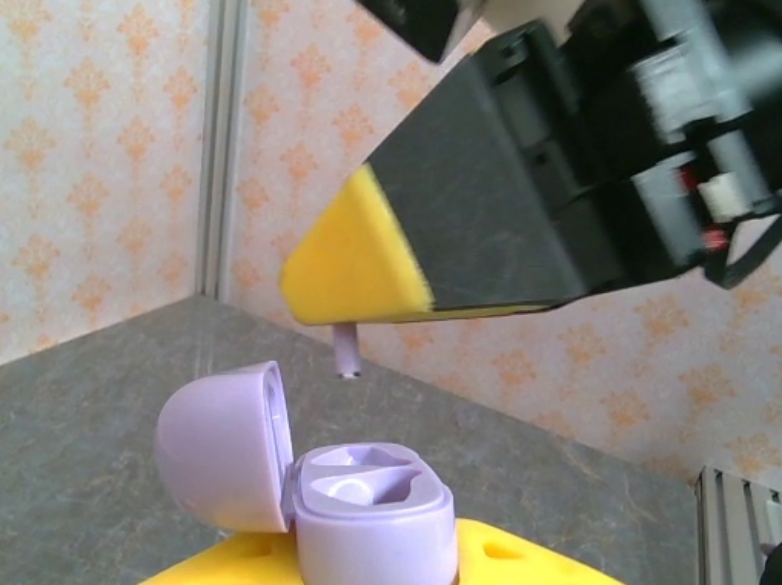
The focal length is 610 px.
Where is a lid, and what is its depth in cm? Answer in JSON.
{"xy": [223, 453], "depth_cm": 7.0}
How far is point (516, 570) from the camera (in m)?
0.071
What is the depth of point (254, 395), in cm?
7.1
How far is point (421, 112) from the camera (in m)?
0.129
